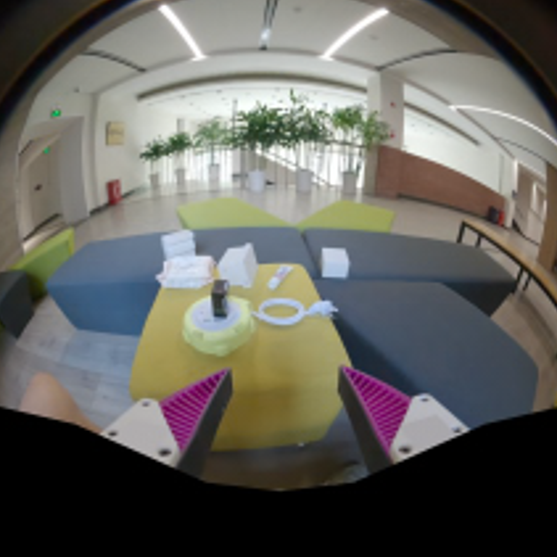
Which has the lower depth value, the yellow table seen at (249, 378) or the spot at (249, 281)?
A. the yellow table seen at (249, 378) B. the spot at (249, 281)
A
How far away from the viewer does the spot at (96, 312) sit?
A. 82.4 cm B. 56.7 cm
A
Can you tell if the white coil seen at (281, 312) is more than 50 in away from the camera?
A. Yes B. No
B
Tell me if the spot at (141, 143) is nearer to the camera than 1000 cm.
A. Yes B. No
A
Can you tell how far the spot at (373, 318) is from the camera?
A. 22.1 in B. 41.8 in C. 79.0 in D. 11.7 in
A
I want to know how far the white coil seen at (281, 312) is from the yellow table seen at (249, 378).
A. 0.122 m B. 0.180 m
B
